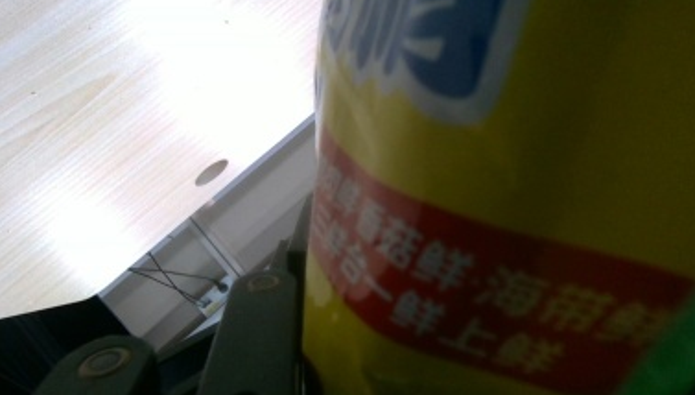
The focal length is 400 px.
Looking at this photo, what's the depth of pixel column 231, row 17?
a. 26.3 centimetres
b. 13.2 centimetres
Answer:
a
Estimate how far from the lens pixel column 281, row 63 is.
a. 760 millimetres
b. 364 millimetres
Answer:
b
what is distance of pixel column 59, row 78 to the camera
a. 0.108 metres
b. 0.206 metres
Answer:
b
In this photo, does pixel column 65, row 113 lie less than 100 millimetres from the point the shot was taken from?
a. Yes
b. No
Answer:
b
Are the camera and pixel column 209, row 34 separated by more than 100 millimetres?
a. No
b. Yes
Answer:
b
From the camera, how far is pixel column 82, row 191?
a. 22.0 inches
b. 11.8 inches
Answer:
b
